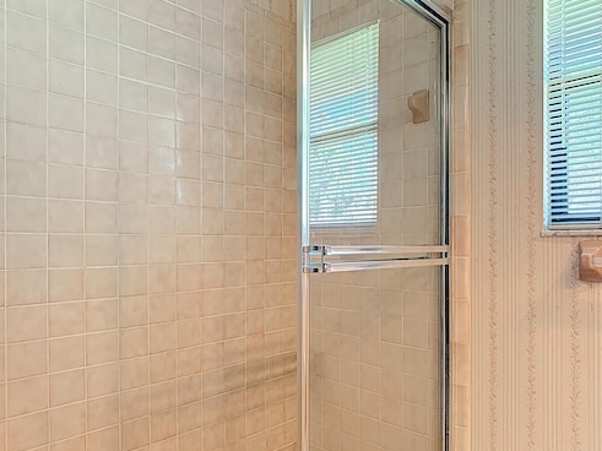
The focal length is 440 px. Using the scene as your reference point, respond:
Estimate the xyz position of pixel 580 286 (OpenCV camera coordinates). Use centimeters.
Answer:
(80, 17, 123)

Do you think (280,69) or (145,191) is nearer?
(145,191)

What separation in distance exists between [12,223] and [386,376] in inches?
46.8

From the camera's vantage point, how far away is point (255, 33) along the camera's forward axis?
1.90 meters

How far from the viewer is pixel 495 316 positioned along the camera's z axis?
4.59ft

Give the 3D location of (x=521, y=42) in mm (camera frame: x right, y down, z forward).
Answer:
(687, -569, 1362)

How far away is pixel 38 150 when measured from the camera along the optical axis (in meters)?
1.34

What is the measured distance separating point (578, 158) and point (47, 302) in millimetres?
1621

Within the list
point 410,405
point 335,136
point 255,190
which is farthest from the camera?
point 255,190

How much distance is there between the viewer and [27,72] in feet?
4.33

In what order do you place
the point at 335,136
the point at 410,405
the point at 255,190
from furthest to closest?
the point at 255,190 > the point at 410,405 > the point at 335,136

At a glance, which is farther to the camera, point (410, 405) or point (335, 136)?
point (410, 405)

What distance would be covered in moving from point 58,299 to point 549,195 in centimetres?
152

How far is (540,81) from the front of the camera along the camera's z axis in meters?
1.31

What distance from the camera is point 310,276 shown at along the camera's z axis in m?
1.08

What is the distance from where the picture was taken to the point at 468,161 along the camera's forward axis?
4.82ft

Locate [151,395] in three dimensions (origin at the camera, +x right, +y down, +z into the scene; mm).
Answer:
(-527, 601, 1546)

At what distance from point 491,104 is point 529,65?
0.15 metres

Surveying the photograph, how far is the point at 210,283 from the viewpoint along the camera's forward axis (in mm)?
1731

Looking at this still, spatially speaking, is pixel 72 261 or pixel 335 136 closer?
pixel 335 136

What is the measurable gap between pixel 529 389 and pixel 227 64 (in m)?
1.60

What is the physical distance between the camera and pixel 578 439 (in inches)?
48.3

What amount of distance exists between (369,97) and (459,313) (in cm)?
78
